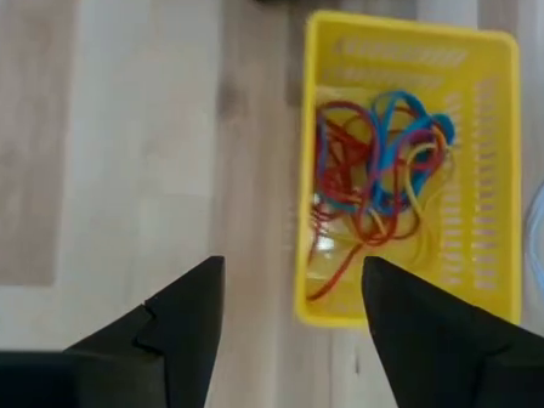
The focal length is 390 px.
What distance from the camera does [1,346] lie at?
0.214 m

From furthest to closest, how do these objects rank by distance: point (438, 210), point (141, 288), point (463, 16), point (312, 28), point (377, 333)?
point (463, 16) → point (438, 210) → point (141, 288) → point (312, 28) → point (377, 333)

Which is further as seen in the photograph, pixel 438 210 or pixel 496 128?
pixel 438 210

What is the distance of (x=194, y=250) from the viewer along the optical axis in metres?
0.235

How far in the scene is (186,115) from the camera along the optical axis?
0.794 ft

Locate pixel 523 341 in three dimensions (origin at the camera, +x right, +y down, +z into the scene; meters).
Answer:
(0.039, 0.021, 0.062)

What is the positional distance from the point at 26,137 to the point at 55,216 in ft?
0.165

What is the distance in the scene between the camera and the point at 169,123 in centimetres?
24.0

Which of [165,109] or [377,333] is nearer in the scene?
[377,333]

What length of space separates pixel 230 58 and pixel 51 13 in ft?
0.368

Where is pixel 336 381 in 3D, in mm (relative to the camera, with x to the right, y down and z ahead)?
(39, 108, 240)

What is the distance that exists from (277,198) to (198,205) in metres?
0.049

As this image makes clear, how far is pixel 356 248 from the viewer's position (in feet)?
0.811

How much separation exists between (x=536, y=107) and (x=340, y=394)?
23.4 centimetres

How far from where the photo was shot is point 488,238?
0.217 meters

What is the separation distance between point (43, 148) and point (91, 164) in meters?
0.030

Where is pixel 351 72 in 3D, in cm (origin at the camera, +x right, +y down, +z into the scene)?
(4.7, -7.9, 23.8)

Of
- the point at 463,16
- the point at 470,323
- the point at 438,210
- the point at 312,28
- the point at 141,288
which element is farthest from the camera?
the point at 463,16

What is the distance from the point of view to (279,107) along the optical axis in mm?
251

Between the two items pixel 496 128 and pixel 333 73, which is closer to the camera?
pixel 496 128

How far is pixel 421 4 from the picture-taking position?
0.898 ft

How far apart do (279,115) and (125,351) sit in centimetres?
21.1

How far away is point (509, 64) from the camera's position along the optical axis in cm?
21.3
